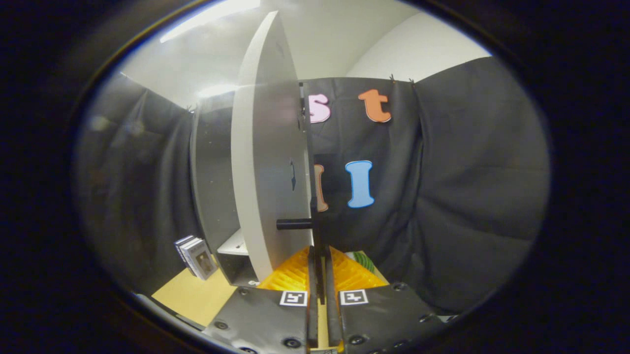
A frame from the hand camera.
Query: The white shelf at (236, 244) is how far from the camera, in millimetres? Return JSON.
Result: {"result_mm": 518}
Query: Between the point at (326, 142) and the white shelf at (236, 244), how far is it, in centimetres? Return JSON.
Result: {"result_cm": 79.1}
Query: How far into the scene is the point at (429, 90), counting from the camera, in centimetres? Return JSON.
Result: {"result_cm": 73.2}
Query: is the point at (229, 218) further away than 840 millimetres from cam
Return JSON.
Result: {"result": false}
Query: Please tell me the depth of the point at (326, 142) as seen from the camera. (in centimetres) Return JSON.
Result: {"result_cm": 95.5}
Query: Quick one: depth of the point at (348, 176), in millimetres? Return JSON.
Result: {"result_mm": 982}
